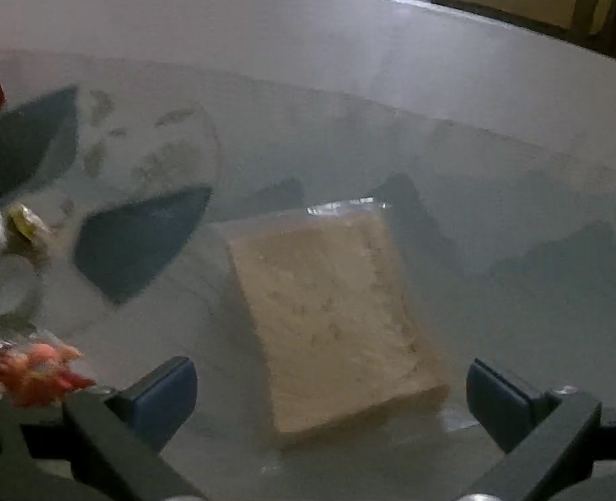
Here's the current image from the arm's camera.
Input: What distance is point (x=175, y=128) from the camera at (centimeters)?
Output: Approximately 33.2 cm.
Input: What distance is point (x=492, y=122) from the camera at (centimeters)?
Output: Approximately 32.6 cm.
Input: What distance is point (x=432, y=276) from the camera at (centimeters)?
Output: Approximately 25.4 cm.
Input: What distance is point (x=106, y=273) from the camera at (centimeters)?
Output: Approximately 26.2 cm.
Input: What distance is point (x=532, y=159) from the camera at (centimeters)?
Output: Approximately 30.5 cm.
